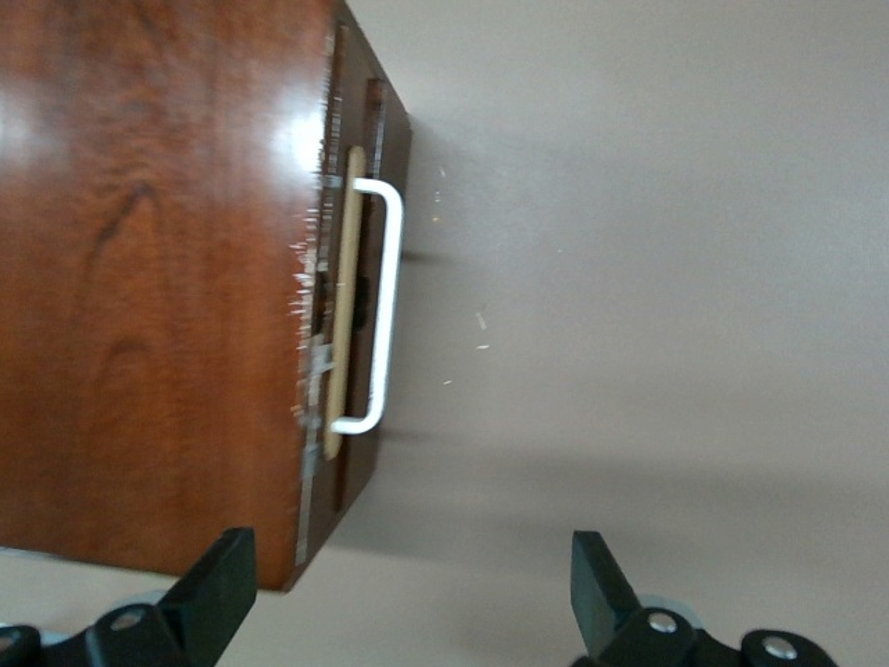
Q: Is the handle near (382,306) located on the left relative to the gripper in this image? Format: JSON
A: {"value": true}
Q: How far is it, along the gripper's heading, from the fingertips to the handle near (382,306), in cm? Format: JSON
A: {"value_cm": 18.7}
